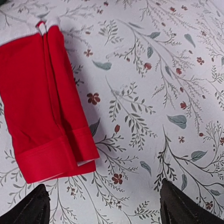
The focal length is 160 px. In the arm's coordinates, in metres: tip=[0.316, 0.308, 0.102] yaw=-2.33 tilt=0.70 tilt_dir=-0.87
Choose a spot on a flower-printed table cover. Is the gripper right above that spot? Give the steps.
Flower-printed table cover: at (162, 69)
Where the gripper would land: (97, 173)
Offset right in the image ≈ 0.098 m
Offset up in the image ≈ 0.140 m
Image right, in the arm's axes = (cos(yaw), sin(yaw)) = (cos(-2.33), sin(-2.33)) = (-0.688, -0.725)
Image up, in the arm's axes = (-sin(yaw), cos(yaw)) = (0.725, -0.688)
Move = offset right × image right + offset up × image up = 0.098 × (-0.688, -0.725) + 0.140 × (0.725, -0.688) = (0.034, -0.167) m
Target = tip + move = (0.316, 0.308) + (0.034, -0.167) = (0.350, 0.141) m
Distance to move = √(0.034² + (-0.167)²) = 0.170 m
Lined up (within 0.02 m)? 0.170 ≥ 0.02, so no
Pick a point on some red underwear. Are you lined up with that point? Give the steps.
Red underwear: at (41, 98)
Where the gripper would land: (97, 173)
Offset right in the image ≈ -0.059 m
Offset up in the image ≈ 0.081 m
Image right, in the arm's axes = (cos(yaw), sin(yaw)) = (cos(-2.33), sin(-2.33)) = (-0.688, -0.725)
Image up, in the arm's axes = (-sin(yaw), cos(yaw)) = (0.725, -0.688)
Move = offset right × image right + offset up × image up = -0.059 × (-0.688, -0.725) + 0.081 × (0.725, -0.688) = (0.099, -0.013) m
Target = tip + move = (0.316, 0.308) + (0.099, -0.013) = (0.415, 0.295) m
Distance to move = √(0.099² + (-0.013)²) = 0.100 m
Lined up (within 0.02 m)? 0.100 ≥ 0.02, so no
